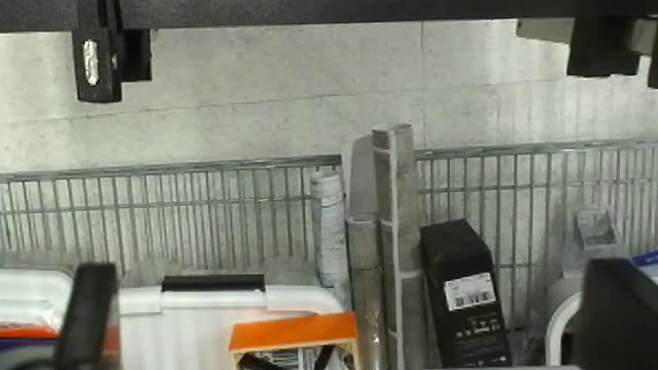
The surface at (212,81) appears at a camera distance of 120.2 cm.
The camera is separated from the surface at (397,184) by 104.5 cm.
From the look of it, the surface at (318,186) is 105.5 cm from the camera.
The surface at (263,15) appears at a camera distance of 41.3 cm.
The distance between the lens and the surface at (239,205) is 120.6 cm.
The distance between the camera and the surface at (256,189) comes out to 119.9 cm.
